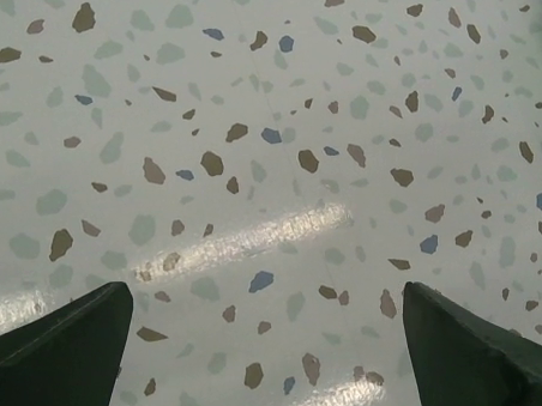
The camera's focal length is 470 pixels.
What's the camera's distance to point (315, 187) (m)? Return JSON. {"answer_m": 0.343}
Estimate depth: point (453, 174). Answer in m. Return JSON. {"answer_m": 0.375}
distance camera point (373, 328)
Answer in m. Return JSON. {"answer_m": 0.323}
